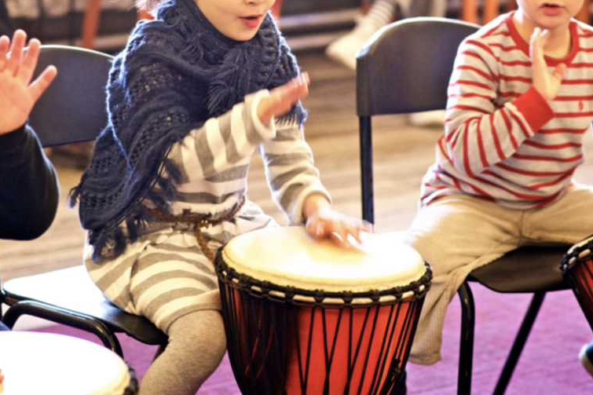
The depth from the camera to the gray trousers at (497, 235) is 81.5in.
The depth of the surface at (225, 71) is 74.7in.
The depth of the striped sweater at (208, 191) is 75.7in.
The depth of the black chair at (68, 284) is 76.0in.
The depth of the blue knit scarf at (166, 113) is 72.1in.
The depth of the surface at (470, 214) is 81.4in.
